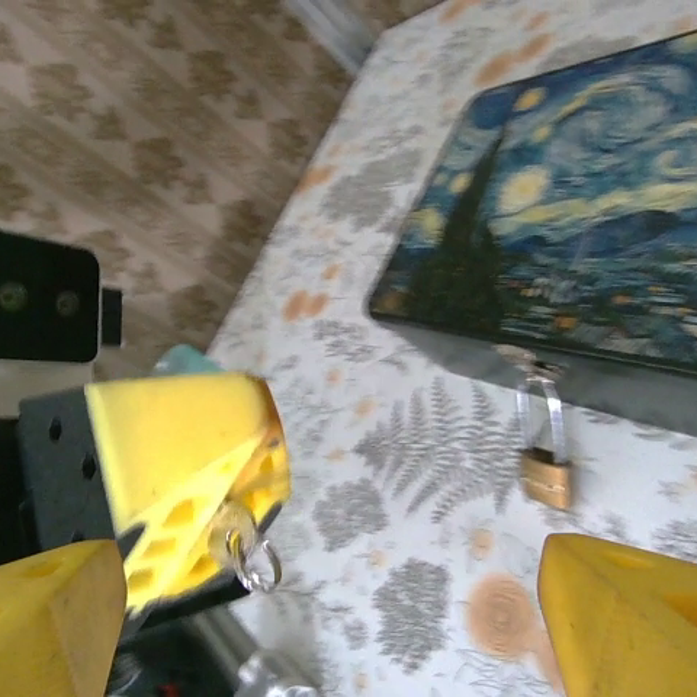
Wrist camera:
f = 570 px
Q1. right shift needed to reach the padlock near column 548, row 472? Answer yes or no.
A1. yes

Q2. distance from fingertips to the key near column 246, row 555?
A2. roughly 4.2 cm

Q3. 7.7 cm forward along the gripper axis — would that still leave it short of the padlock near column 548, row 472? Answer yes or no.
A3. yes

